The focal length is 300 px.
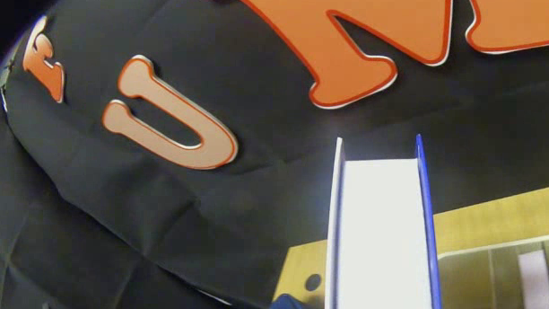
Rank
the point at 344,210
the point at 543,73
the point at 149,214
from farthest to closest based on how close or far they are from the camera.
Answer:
the point at 149,214 > the point at 543,73 > the point at 344,210

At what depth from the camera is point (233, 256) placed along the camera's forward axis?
2.681ft

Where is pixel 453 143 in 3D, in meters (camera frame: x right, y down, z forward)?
(0.263, -0.031, 0.377)

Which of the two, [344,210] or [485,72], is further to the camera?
[485,72]

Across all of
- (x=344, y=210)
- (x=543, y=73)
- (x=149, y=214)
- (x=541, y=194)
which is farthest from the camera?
(x=149, y=214)

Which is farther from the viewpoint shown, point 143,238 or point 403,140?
point 143,238

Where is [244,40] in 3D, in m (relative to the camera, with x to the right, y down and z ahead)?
(-0.051, -0.166, 0.347)

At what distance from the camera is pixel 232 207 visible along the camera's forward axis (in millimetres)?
678

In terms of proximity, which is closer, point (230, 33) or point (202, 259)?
point (230, 33)

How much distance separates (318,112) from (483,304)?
17.84 inches

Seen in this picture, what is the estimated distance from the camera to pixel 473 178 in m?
0.427

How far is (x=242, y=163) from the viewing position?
54.5 cm

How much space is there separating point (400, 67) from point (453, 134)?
0.151 metres

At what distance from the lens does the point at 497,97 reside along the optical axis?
0.286 meters

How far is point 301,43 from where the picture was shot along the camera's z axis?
32.6 centimetres

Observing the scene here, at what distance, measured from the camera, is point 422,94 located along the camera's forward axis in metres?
0.331

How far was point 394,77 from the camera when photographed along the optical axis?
1.066 feet

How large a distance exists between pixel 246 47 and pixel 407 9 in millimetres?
197

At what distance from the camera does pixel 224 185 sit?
61.9 centimetres

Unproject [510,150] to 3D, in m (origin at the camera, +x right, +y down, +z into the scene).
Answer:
(0.364, -0.031, 0.347)

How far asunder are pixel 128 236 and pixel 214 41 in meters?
0.651

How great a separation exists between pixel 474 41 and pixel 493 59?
0.038m

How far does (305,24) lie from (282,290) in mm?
735
